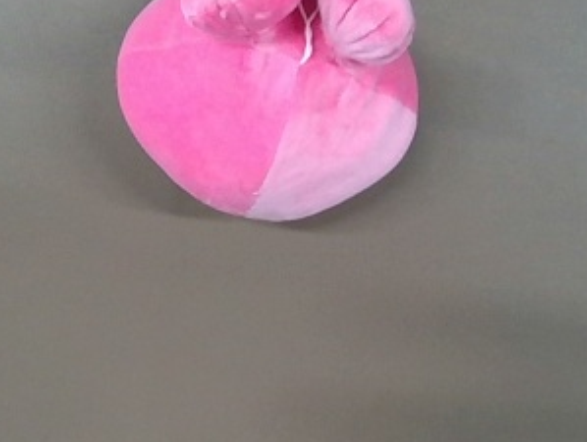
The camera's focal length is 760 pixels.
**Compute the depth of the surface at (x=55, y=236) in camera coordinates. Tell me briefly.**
Estimated at 55.0cm.

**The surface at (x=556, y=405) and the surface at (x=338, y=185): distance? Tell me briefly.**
The distance is about 27.1cm.

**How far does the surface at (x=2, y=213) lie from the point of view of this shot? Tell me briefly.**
About 54.5cm from the camera.

